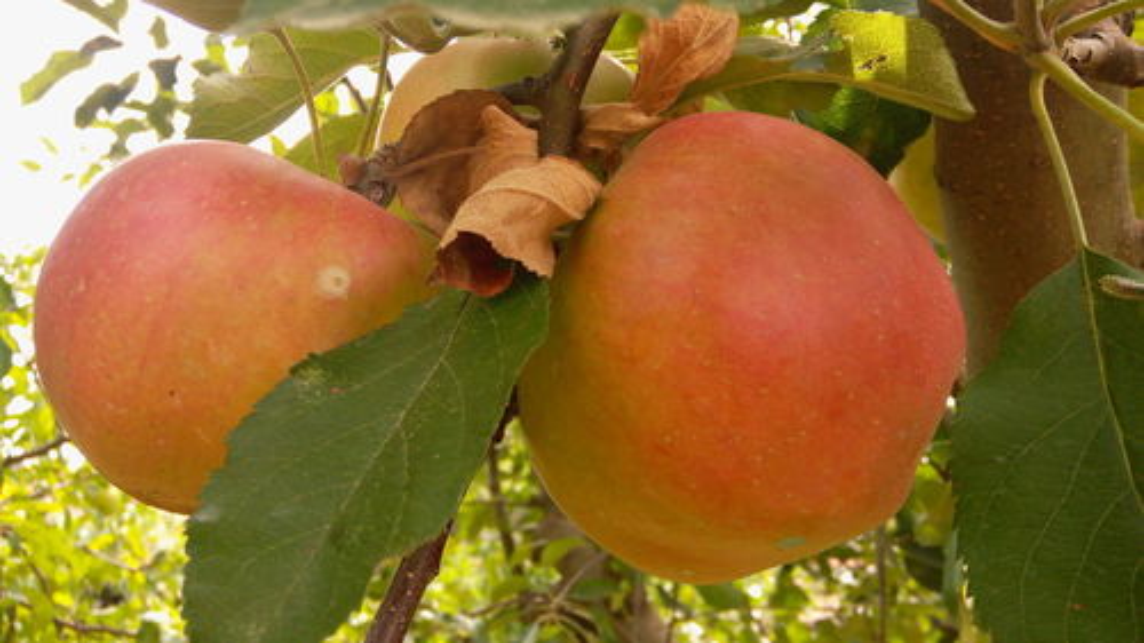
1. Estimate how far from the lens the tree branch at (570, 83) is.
From where the picture was taken, the tree branch at (570, 83) is about 0.322 metres away.
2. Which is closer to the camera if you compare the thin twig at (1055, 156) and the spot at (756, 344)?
Looking at the thin twig at (1055, 156) and the spot at (756, 344), what sits nearer the lens is the spot at (756, 344).
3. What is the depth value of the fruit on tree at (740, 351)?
The camera sees the fruit on tree at (740, 351) at a depth of 0.287 metres.
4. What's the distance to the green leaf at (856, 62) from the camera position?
Measured from the camera, the green leaf at (856, 62) is 0.333 metres away.
